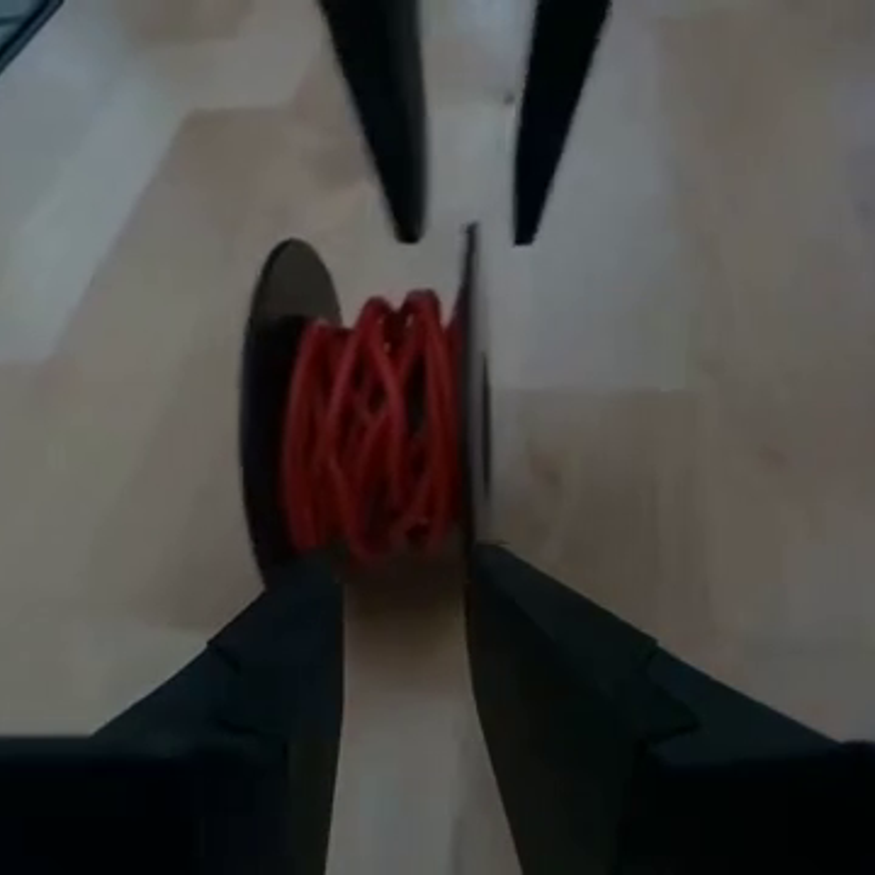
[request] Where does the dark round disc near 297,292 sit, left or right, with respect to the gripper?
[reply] Left.
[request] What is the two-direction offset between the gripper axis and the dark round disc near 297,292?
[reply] Left: 1.6 cm / up: 3.1 cm.
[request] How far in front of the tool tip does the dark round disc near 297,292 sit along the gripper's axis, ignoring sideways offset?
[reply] 4.5 cm.
